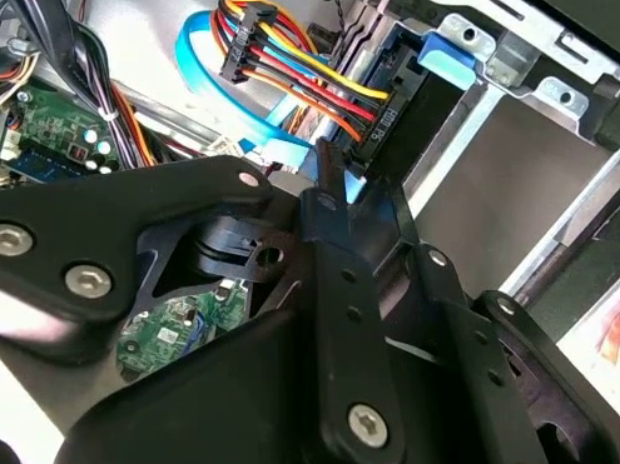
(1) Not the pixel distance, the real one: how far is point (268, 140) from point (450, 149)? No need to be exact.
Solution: 6 cm.
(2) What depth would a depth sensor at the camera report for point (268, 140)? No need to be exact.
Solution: 16 cm.
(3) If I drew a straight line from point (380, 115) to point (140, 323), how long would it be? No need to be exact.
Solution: 28 cm.
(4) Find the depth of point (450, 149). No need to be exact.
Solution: 16 cm.
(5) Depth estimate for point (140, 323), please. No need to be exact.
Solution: 36 cm.
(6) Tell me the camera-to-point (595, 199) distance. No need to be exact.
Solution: 15 cm.
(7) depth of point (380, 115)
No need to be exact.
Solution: 15 cm.
